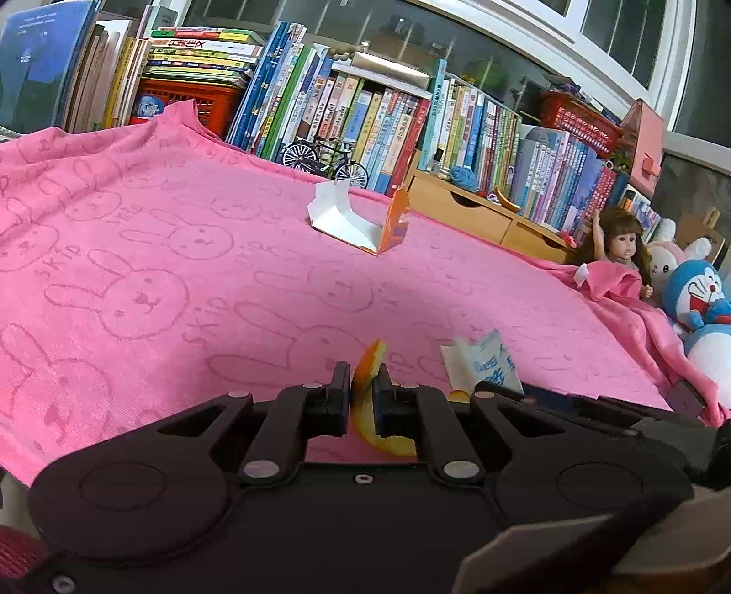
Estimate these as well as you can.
**How long would a straight line from the spot at pixel (442, 76) to the pink rabbit-print towel at (183, 274) be?**
around 620 mm

**how far the curled orange peel at (373, 366) from the spot at pixel (484, 436)**
around 65 mm

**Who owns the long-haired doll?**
I can't tell from the photo who owns it.

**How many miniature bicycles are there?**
One

**Tell me which of the curled orange peel at (373, 366) and the spot at pixel (252, 315) sits nearer to the lens.**
the curled orange peel at (373, 366)

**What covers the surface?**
A pink cloth with rabbit designs

